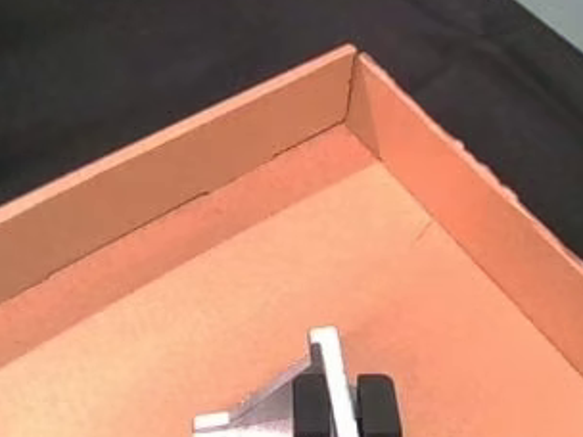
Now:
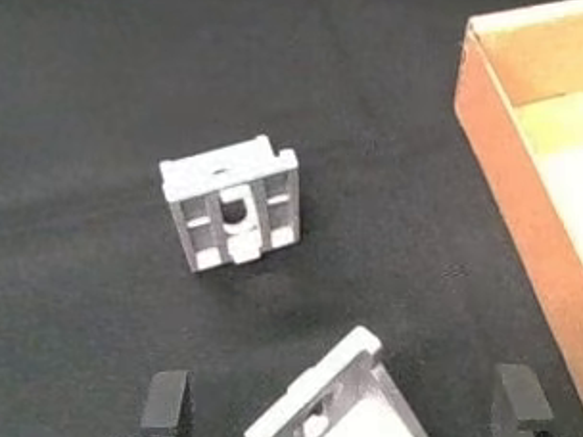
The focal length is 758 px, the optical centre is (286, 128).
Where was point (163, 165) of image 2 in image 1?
out of view
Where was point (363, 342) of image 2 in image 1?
out of view
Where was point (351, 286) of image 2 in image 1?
out of view
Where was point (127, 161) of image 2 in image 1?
out of view
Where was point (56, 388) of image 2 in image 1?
out of view
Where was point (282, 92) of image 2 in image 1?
out of view
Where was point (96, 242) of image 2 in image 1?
out of view
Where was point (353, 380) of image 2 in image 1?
out of view
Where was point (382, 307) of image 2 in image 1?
out of view
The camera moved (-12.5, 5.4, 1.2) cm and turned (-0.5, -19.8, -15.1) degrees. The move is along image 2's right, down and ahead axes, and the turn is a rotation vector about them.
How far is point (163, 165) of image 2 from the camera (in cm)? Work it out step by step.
In image 1: out of view, so can't triangulate
Depth ≈ 23.7 cm
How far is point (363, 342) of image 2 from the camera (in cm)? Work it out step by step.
In image 1: out of view, so can't triangulate
Depth ≈ 16.5 cm
